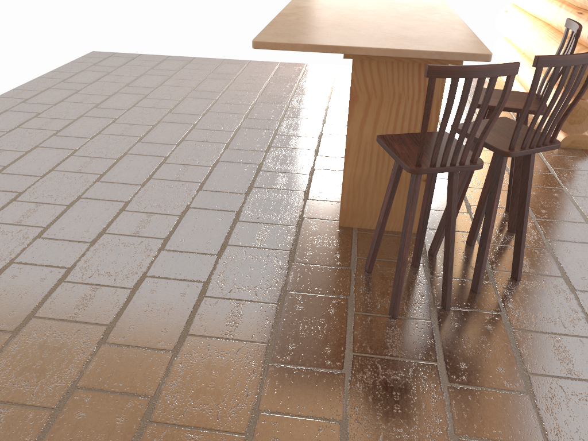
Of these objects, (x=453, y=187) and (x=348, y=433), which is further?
(x=453, y=187)

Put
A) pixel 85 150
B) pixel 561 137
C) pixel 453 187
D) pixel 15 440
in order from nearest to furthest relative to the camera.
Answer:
pixel 15 440 → pixel 453 187 → pixel 85 150 → pixel 561 137

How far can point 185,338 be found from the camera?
2.52 meters

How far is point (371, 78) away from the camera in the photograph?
2.94 meters

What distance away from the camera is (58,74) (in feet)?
21.3

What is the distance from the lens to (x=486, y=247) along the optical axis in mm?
2773

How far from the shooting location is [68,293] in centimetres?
279

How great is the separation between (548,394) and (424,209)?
108 cm

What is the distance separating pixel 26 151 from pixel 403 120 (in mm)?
3268

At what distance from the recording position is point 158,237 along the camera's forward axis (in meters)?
3.29

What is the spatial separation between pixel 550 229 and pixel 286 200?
185cm

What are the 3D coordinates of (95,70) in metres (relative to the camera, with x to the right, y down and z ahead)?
(-2.61, -1.96, 6.68)

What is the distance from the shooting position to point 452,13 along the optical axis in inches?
139

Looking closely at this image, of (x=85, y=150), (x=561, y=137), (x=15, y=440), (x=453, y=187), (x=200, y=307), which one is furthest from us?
(x=561, y=137)

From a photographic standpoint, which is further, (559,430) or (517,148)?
(517,148)

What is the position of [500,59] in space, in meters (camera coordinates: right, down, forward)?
(2.75, -2.15, 6.78)

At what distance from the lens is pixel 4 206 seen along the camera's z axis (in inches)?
141

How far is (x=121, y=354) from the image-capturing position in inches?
95.1

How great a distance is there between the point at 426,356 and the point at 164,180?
8.10 feet

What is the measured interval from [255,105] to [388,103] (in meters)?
2.85

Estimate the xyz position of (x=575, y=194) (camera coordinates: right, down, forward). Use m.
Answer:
(2.19, -0.20, 3.97)

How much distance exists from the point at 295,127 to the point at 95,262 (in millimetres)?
2651

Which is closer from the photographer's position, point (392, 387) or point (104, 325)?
point (392, 387)
